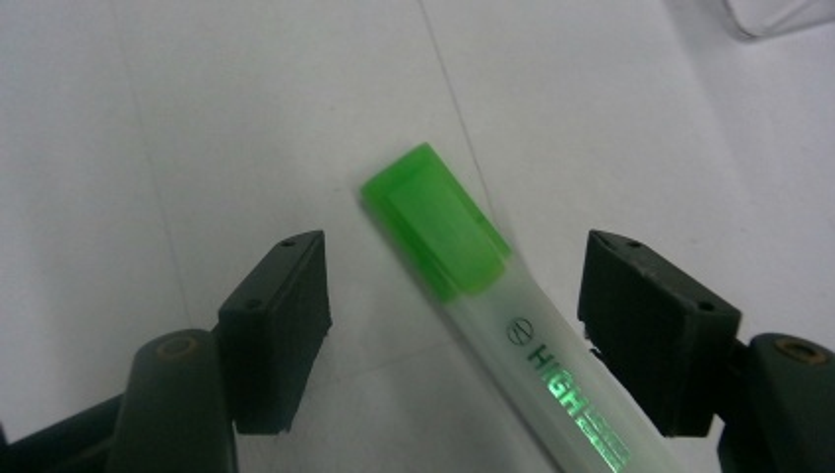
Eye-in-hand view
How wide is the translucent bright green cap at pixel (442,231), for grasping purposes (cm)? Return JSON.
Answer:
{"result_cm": 2.3}
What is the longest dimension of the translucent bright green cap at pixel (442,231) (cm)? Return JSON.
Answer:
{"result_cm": 4.1}
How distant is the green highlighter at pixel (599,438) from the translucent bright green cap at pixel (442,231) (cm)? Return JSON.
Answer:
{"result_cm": 6.7}
